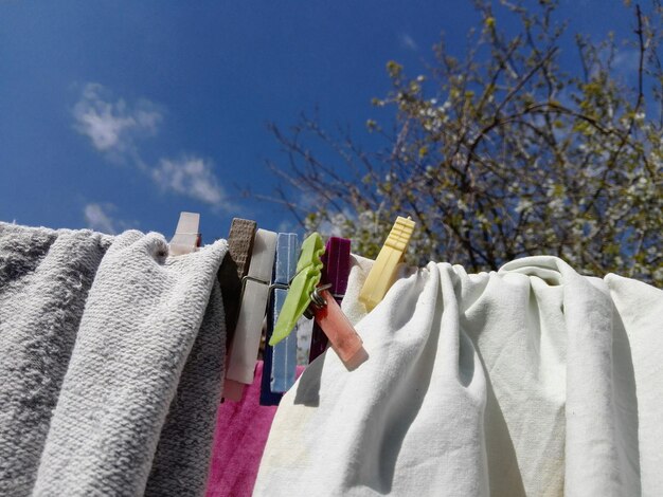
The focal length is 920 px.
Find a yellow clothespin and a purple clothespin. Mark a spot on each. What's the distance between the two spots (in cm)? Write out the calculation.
Yellow clothespin: pixel (387, 263), depth ≈ 40.8 cm
Purple clothespin: pixel (337, 282), depth ≈ 40.9 cm
Difference in the image plane ≈ 2.4 cm
Depth difference = 40.9 - 40.8 = 0.1 cm
Total distance = √(difference in the image plane² + depth difference²) = √(2.4² + 0.1²) = 2.4 cm
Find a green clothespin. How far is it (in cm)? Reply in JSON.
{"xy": [300, 288], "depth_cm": 38.4}
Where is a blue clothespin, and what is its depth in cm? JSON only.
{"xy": [288, 345], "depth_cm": 38.8}
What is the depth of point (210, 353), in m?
0.371
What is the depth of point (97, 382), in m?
0.335
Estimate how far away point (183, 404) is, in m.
0.359
